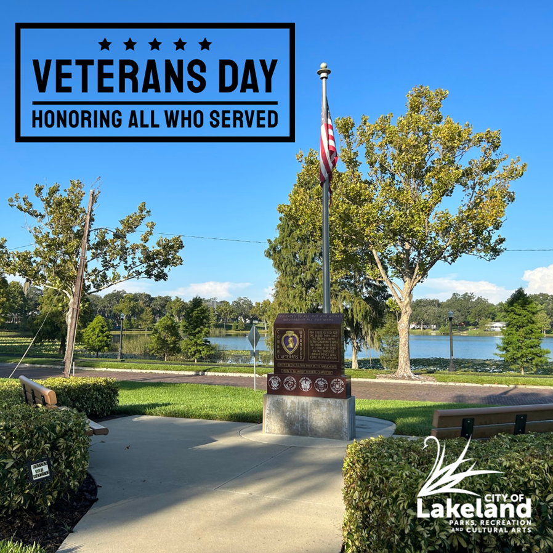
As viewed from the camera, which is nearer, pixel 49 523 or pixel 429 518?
pixel 429 518

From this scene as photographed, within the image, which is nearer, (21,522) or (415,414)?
(21,522)

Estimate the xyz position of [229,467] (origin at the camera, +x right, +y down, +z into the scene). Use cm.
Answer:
(-59, 240, 633)

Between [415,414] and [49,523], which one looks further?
[415,414]

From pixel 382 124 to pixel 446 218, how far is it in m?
5.40

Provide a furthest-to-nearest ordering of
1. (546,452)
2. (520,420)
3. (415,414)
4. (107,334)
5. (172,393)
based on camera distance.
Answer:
1. (107,334)
2. (172,393)
3. (415,414)
4. (520,420)
5. (546,452)

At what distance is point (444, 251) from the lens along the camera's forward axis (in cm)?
2333

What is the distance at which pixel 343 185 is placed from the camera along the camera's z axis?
2317 cm

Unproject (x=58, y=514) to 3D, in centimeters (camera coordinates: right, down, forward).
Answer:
(-201, 219, 465)

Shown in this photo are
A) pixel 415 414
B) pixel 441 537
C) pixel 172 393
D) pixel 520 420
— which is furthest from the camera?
pixel 172 393

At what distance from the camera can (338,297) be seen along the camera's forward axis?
30.5 m

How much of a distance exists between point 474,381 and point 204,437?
1619 cm

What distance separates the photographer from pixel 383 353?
36312 millimetres

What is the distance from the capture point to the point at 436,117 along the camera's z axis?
22.9 meters

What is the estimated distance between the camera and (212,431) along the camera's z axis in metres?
8.70

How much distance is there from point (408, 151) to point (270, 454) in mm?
18770

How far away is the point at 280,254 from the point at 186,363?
31.1ft

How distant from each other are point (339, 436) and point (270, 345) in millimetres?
27643

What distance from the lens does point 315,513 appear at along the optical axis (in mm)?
4746

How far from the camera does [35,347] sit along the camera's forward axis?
53.4m

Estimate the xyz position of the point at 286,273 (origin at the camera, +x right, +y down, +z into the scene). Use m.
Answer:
(0.65, -0.22, 32.16)

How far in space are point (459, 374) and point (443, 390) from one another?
6.37m

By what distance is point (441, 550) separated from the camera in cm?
336
